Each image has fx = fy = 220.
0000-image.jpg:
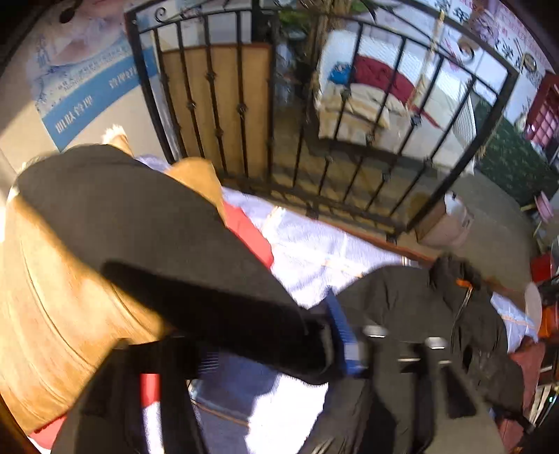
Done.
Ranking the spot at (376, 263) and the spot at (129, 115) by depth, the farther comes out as the spot at (129, 115).
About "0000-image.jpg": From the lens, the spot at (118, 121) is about 63cm away.
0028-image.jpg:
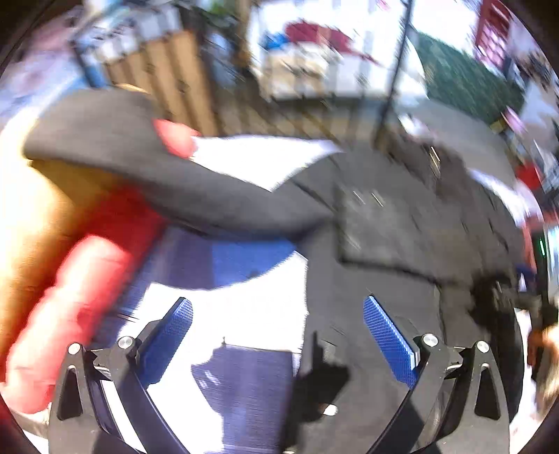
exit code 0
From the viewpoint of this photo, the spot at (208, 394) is 20cm away.
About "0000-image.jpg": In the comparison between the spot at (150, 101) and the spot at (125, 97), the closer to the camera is the spot at (125, 97).
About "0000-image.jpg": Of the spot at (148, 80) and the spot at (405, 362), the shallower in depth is the spot at (405, 362).
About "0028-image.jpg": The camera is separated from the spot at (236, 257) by 29cm.
